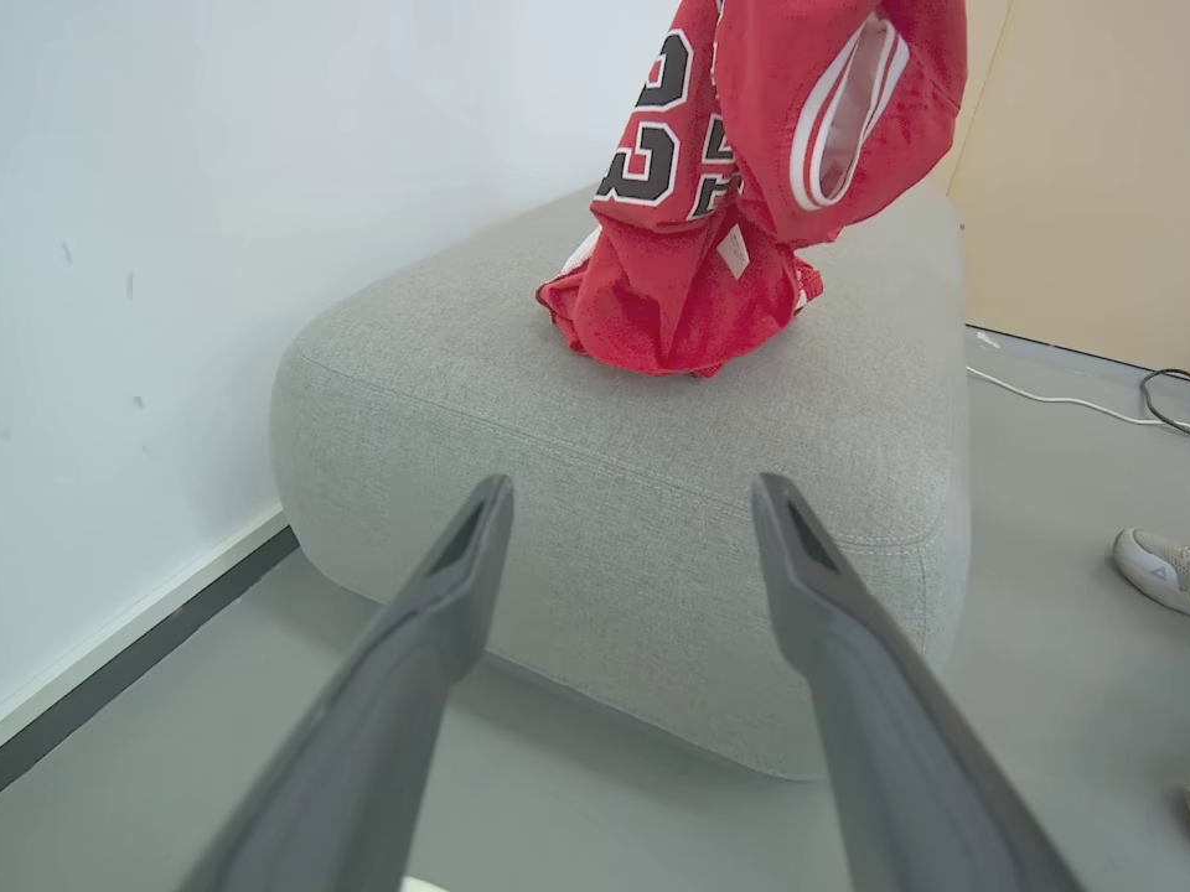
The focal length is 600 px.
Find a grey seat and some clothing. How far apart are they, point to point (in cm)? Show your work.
Grey seat: pixel (438, 394), depth ≈ 42.3 cm
Clothing: pixel (846, 150), depth ≈ 27.1 cm
Gap across the image ≈ 25.5 cm
Depth gap = 42.3 − 27.1 = 15.2 cm
Straight-line distance = √(gap across the image² + depth gap²) = √(25.5² + 15.2²) = 29.7 cm
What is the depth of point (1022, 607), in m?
0.75
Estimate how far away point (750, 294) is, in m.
0.40
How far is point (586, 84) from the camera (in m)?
0.96
